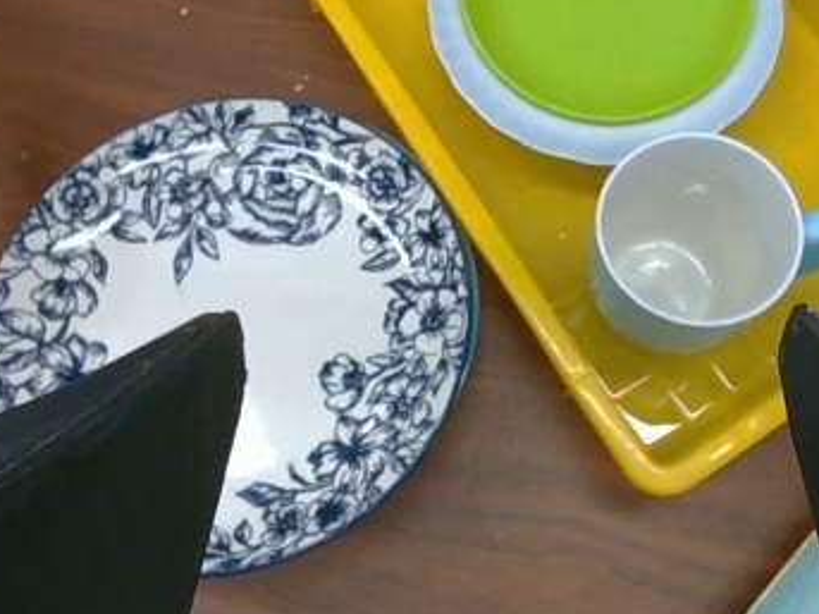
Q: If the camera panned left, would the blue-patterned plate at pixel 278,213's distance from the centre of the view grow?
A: no
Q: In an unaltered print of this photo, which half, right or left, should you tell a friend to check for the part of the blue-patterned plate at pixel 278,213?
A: left
